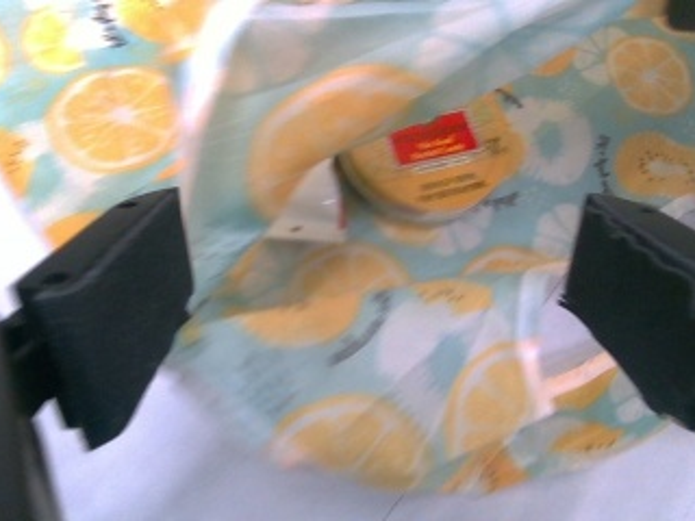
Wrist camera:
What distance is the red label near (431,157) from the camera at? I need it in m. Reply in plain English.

From the lens, the red label near (431,157) is about 0.187 m away.

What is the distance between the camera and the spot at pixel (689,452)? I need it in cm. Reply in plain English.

Along the camera's viewing axis, the spot at pixel (689,452) is 19.2 cm out.

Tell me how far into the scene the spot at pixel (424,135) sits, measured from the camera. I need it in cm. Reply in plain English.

From the viewpoint of this photo, the spot at pixel (424,135) is 18.9 cm away.

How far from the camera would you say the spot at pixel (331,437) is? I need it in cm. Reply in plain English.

In this image, the depth of the spot at pixel (331,437) is roughly 11.9 cm.

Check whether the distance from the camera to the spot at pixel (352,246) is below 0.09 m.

No

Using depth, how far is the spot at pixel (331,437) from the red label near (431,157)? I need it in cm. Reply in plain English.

Going straight from the spot at pixel (331,437) to the red label near (431,157) covers 11.6 cm.

